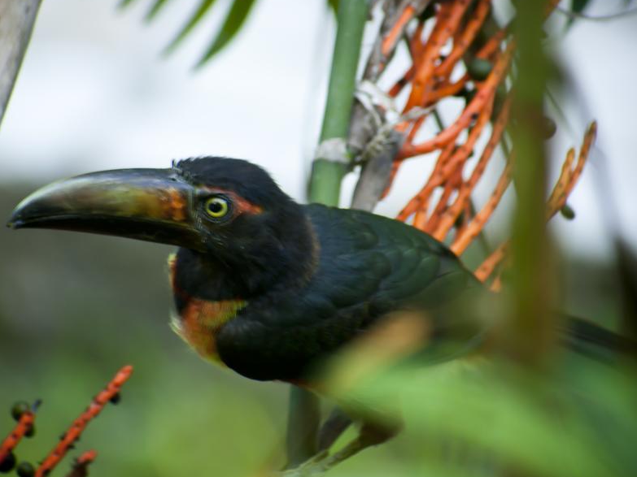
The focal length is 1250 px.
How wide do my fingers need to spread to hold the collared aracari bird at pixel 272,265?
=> 10.1 centimeters
